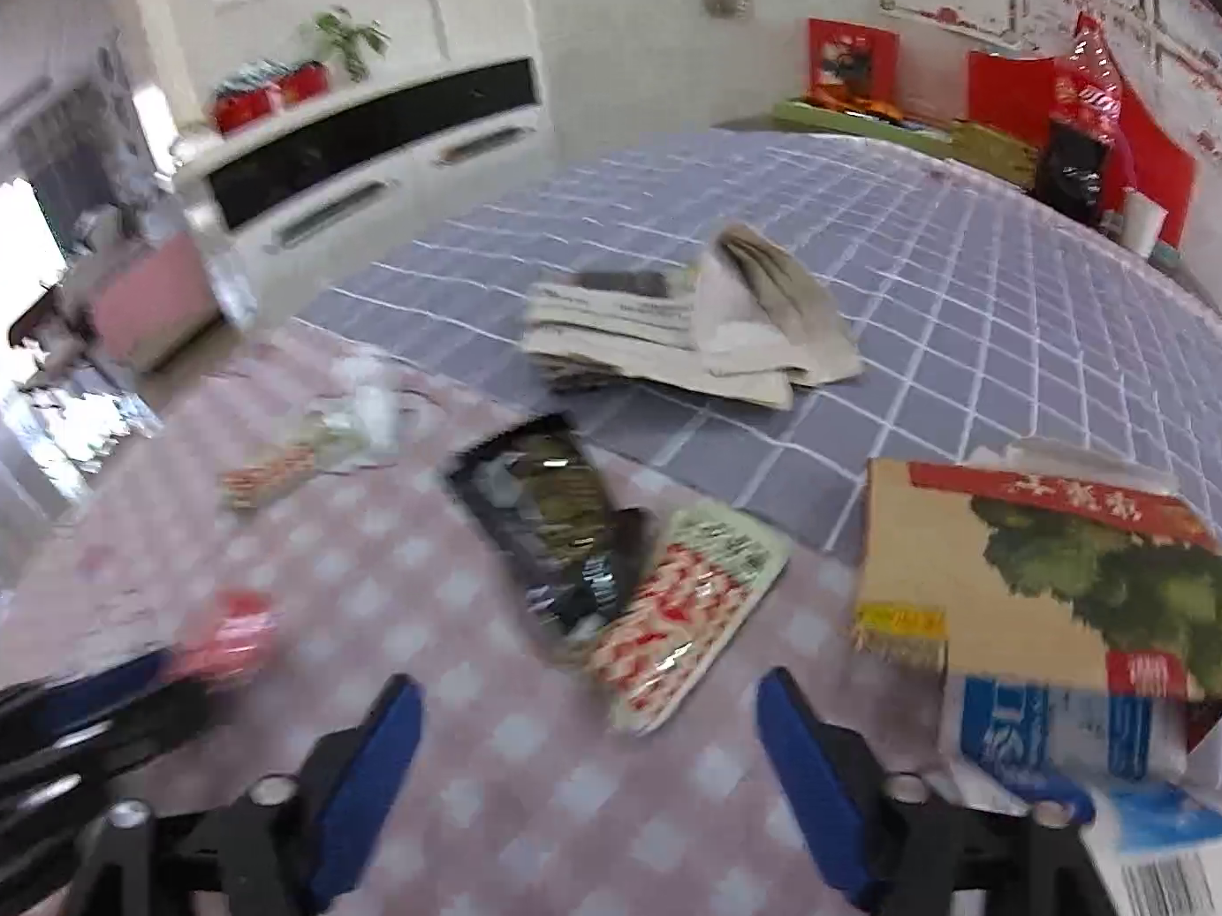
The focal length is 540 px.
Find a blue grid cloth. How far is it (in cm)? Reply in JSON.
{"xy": [980, 301], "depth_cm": 25.4}
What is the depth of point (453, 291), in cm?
30.2
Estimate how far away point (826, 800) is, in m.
0.074
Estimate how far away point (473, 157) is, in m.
1.035
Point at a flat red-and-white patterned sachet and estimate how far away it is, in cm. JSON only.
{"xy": [687, 611], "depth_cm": 14.7}
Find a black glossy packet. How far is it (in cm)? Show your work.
Position in the image: (556, 514)
Edges: (507, 568), (607, 488)
Size in pixels = sqrt((607 - 507)^2 + (568 - 488)^2) = 128 px
True size ≈ 4.1 cm
Distance from the camera = focal length * true size / size in pixels = 540 * 4.1 / 128 = 17.3 cm
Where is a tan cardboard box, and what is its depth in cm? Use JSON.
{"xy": [1050, 585], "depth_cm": 10.2}
